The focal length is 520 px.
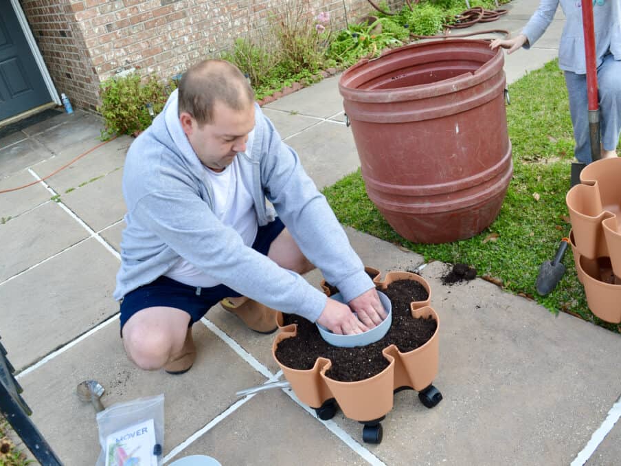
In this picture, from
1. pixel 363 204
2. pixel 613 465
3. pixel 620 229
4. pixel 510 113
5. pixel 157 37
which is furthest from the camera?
pixel 157 37

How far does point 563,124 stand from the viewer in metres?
3.65

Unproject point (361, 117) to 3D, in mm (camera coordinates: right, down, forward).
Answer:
(237, -533, 2381)

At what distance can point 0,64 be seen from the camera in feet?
20.8

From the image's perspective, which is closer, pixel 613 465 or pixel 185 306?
pixel 613 465

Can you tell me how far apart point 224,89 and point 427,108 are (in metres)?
1.02

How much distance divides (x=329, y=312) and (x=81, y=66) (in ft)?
17.0

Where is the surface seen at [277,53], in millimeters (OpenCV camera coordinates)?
(-388, -2143, 6166)

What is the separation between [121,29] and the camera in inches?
215

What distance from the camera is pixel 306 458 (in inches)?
70.7

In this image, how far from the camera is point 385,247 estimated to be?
9.21 feet

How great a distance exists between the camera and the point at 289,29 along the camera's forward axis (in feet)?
19.9

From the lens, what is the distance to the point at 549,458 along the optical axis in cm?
160

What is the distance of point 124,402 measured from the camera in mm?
2216

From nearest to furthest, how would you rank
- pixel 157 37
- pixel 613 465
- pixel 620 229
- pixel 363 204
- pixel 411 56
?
pixel 613 465 → pixel 620 229 → pixel 411 56 → pixel 363 204 → pixel 157 37

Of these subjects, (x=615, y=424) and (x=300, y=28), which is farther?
(x=300, y=28)

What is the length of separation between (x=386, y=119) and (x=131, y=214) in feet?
3.77

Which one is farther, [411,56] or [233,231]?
[411,56]

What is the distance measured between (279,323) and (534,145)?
2395 mm

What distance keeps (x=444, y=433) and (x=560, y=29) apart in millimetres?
5583

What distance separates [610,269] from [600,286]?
0.87ft

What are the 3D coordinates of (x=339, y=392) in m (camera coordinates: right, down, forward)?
(0.09, 0.50, 1.63)

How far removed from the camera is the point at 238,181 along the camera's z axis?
6.66ft
